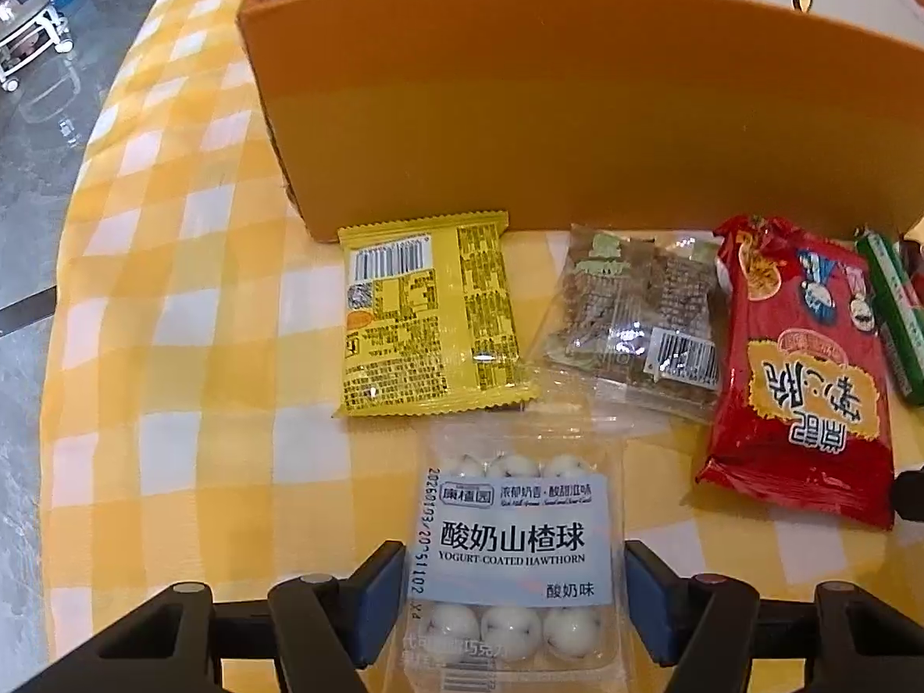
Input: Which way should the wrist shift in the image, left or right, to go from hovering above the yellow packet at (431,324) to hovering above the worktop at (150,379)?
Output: Left.
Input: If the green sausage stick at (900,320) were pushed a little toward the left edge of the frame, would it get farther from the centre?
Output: No.
